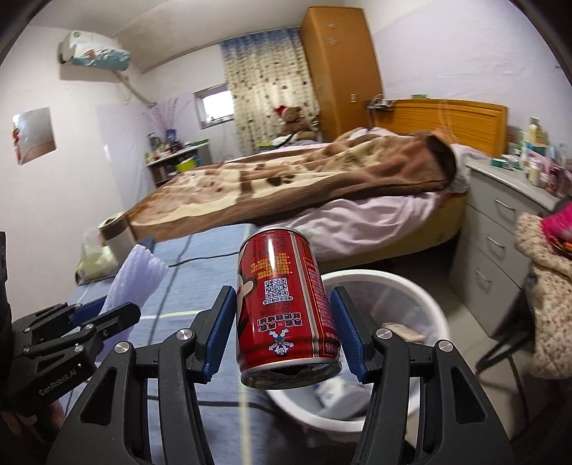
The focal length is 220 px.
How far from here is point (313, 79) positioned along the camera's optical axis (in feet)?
6.843

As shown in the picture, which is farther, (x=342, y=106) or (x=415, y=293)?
(x=342, y=106)

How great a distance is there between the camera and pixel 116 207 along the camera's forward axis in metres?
1.639

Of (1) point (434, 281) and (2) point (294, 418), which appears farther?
(1) point (434, 281)

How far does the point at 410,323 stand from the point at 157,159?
282.3 centimetres

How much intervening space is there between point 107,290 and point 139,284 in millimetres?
427

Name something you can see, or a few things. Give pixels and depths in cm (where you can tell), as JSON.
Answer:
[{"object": "white trash bin", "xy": [411, 286], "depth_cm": 26.9}, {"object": "cloth-covered chair", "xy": [547, 279]}, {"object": "red drink can", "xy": [284, 308], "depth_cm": 9.1}]

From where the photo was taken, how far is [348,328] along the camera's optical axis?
84mm

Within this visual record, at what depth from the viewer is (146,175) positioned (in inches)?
85.59

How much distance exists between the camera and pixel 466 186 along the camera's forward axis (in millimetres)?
593

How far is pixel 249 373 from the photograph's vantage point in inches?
3.14

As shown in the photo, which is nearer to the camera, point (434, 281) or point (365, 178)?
point (365, 178)

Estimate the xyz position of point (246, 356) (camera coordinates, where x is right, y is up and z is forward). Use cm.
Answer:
(-1.4, -5.1, 8.3)

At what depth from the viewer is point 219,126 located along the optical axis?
8.195 feet

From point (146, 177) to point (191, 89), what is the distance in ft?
4.139

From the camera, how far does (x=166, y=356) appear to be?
2.39 inches

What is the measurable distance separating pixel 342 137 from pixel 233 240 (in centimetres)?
171.3

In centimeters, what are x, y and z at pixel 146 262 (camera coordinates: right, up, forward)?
(-11.0, -2.0, 15.6)
